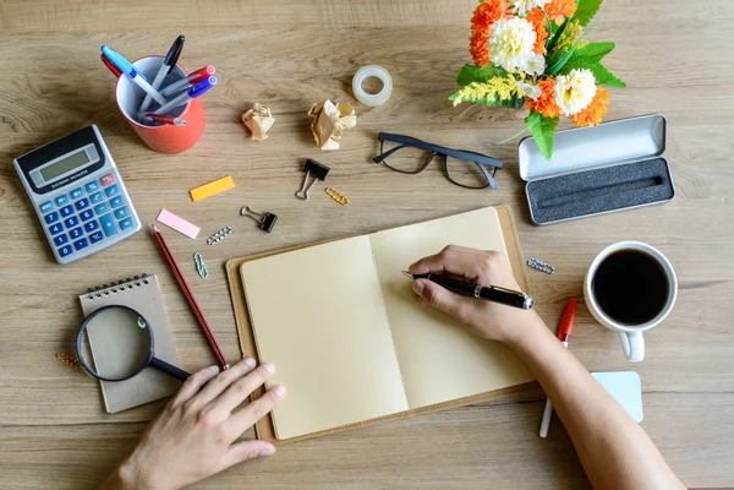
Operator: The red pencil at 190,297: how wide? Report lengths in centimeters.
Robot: Approximately 0.8 cm
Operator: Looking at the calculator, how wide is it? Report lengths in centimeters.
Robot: Approximately 9.5 cm
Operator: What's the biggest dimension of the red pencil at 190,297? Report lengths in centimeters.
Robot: Approximately 17.0 cm
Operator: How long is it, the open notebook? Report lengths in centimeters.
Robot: Approximately 29.0 cm
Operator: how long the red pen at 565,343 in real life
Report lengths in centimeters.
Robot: Approximately 14.9 cm
